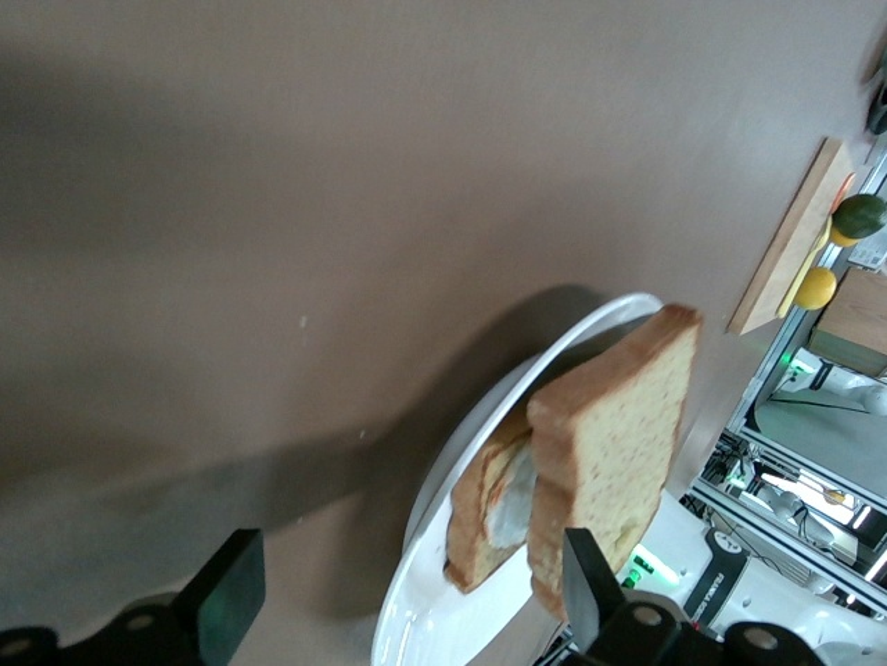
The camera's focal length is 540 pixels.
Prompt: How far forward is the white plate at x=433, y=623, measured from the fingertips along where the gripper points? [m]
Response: Approximately 0.103 m.

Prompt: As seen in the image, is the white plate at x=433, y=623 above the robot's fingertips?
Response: No.

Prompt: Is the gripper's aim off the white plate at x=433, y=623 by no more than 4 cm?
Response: No.

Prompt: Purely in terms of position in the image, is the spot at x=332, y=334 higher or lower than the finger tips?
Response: Higher.

